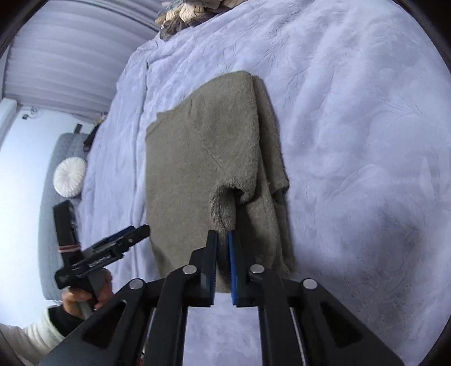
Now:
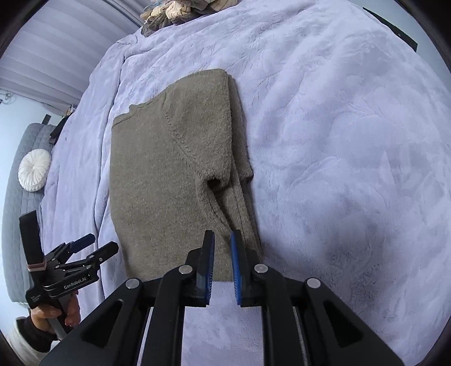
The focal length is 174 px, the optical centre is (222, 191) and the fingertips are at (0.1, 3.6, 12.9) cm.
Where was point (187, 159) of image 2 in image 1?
[220, 169]
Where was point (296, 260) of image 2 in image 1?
[330, 277]
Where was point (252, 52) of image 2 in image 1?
[276, 49]
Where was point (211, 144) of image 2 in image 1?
[238, 153]
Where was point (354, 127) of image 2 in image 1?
[392, 129]
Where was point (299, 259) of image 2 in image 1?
[333, 276]
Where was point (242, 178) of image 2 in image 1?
[276, 189]
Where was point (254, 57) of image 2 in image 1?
[279, 54]
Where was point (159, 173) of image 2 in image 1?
[192, 183]
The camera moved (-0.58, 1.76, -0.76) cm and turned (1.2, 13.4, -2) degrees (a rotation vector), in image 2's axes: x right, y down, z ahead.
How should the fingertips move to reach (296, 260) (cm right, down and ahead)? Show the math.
In image 1: (330, 277)
Lens distortion: too large to triangulate
Depth by eye ≈ 14.2 cm
Right of the camera ≈ 6.9 cm
Down from the camera ≈ 6.4 cm
From the fingertips = (right, down, depth) - fingertips = (6.9, 6.4, 14.2) - (0.1, 3.6, 12.9) = (6.8, 2.8, 1.3) cm
Between the fingers? no
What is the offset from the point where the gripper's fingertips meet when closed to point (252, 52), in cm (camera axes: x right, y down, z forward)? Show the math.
In image 1: (276, 49)
Lens distortion: too large to triangulate
Depth by eye ≈ 19.5 cm
Right of the camera ≈ 4.5 cm
Down from the camera ≈ -20.9 cm
From the fingertips = (right, down, depth) - fingertips = (4.5, -20.9, 19.5) - (0.1, 3.6, 12.9) = (4.4, -24.5, 6.6) cm
Between the fingers? no
